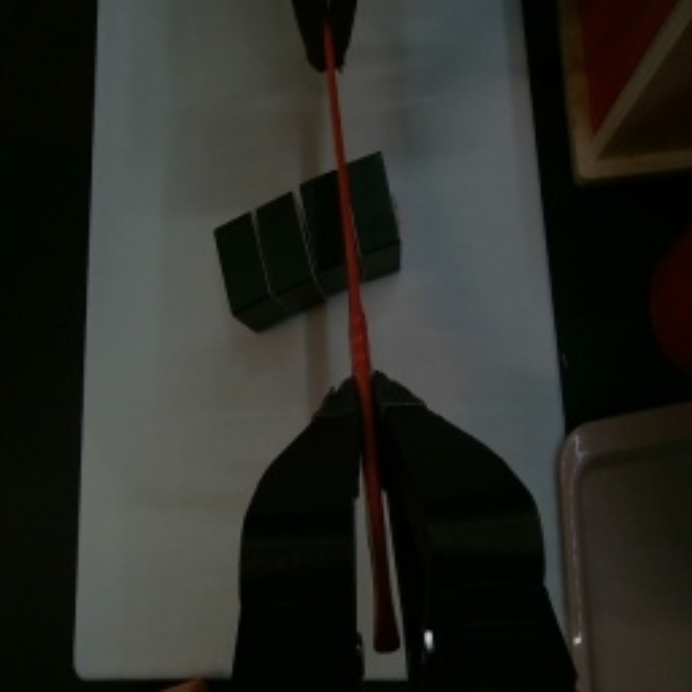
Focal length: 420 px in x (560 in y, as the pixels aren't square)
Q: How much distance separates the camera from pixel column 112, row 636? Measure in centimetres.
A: Approximately 23.4 cm
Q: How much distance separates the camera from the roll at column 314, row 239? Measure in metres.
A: Approximately 0.203 m
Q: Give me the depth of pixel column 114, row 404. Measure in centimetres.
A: Approximately 25.1 cm
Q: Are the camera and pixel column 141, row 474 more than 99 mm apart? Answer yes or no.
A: Yes
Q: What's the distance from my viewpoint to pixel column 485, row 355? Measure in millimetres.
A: Approximately 228 mm
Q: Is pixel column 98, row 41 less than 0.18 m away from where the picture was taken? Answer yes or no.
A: No
